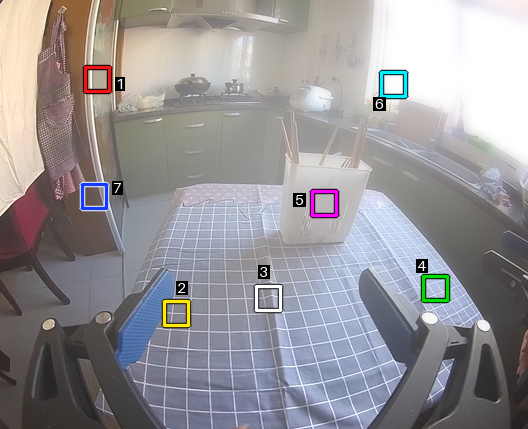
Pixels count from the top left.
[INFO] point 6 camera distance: 129.8 cm
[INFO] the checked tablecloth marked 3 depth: 30.6 cm
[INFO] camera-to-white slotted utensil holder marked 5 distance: 36.7 cm
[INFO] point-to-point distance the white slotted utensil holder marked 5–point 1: 141.9 cm
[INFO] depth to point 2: 27.0 cm
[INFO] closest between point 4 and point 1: Point 4
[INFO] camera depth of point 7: 100.2 cm
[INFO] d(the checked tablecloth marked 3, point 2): 13.1 cm
